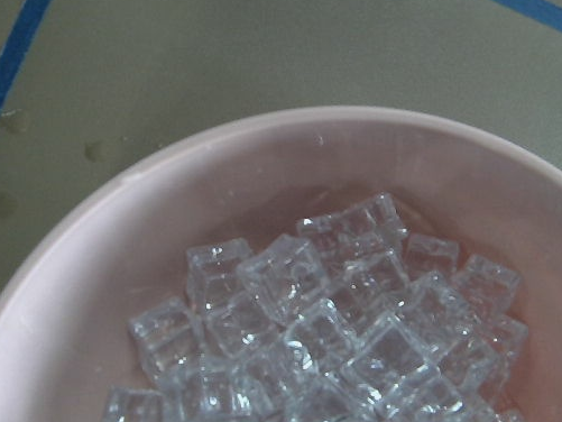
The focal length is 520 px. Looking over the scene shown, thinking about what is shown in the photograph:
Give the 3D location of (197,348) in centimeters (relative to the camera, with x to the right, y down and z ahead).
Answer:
(-3.0, 4.9, 18.6)

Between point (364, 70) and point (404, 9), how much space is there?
0.033m

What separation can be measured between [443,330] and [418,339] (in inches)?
0.40

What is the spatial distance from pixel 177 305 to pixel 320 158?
0.080 m

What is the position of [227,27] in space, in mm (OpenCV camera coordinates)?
(-24, -81, 229)

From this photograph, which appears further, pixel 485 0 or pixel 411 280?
pixel 485 0

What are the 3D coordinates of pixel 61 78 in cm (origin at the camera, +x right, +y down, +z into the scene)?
(-9.5, -5.7, 22.6)

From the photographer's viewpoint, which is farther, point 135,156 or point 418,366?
point 135,156

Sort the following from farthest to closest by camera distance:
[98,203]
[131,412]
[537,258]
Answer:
[131,412] > [537,258] > [98,203]

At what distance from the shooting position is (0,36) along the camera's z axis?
0.740 feet

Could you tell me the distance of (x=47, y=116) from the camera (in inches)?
8.90

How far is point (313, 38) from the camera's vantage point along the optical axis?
23.0cm

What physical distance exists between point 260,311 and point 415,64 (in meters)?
0.131

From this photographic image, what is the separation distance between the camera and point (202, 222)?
0.581 feet

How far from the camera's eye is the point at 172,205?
6.03 inches

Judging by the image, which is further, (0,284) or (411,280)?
(0,284)

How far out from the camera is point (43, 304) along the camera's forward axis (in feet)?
0.461

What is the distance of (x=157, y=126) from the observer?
0.747ft

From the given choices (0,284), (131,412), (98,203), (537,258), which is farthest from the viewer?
(0,284)

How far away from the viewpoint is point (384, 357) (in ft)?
0.581

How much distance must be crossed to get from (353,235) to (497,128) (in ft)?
0.316

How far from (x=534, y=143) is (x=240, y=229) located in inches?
5.61

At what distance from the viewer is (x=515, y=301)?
7.43 inches
